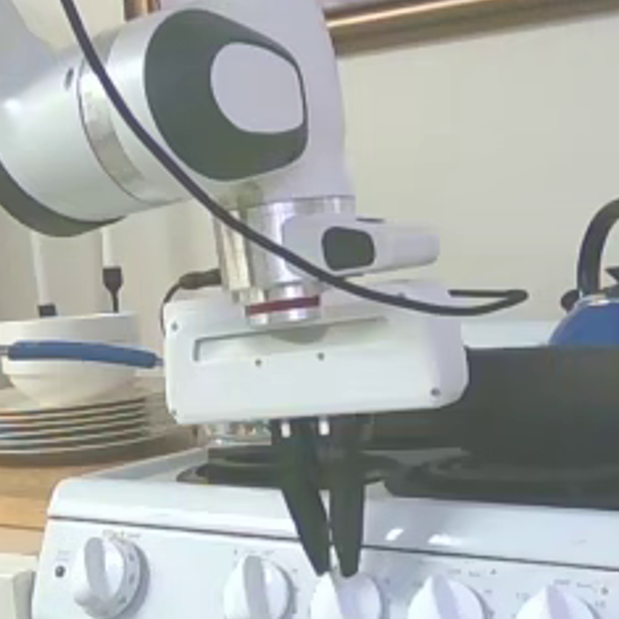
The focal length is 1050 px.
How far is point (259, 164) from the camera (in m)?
0.537
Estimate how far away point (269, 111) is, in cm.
53.3
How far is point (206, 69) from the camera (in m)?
0.501
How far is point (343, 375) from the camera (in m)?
0.602
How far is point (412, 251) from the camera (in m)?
0.577
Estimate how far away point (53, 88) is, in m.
0.530
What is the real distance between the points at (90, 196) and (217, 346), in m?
0.133
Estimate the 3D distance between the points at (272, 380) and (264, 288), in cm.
6.3
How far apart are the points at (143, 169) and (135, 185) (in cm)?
1.5
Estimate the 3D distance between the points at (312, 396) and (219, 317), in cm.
7.9
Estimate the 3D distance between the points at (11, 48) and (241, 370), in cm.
21.8
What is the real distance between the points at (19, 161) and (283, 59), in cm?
14.9
